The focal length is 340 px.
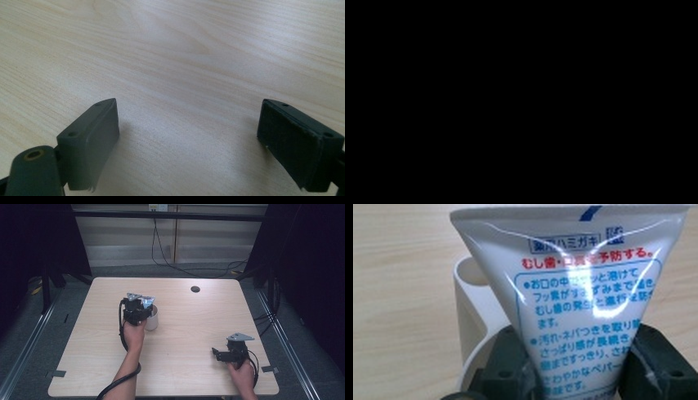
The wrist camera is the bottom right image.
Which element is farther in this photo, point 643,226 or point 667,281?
point 667,281

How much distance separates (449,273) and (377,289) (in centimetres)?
5.6

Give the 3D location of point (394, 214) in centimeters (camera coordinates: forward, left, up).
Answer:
(33.2, 12.2, 8.1)

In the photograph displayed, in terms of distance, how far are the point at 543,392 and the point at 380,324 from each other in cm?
18.7

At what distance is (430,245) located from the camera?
12.10 inches

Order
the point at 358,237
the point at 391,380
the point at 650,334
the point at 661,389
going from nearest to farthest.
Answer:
the point at 661,389
the point at 650,334
the point at 391,380
the point at 358,237

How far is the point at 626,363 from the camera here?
90mm

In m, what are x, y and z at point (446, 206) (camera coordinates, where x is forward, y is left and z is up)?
(0.353, 0.078, 0.095)

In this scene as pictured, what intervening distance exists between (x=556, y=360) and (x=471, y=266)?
79 mm

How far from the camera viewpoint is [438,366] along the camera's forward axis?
0.735ft

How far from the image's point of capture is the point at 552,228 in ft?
0.28

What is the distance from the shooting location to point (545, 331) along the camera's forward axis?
0.281 ft

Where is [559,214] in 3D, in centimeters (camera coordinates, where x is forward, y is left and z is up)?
(8.3, -0.8, 2.1)

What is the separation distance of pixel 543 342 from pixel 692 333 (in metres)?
0.23

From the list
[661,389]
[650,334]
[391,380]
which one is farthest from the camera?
[391,380]

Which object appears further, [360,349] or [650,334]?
[360,349]

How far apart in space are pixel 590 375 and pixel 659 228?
41 mm

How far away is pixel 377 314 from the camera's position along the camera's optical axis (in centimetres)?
24.7

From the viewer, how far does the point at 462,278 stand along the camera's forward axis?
0.15m

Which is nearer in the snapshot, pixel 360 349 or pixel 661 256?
pixel 661 256

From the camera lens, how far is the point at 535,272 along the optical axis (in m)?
0.09

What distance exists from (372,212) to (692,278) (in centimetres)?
31.0

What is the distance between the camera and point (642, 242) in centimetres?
8.6
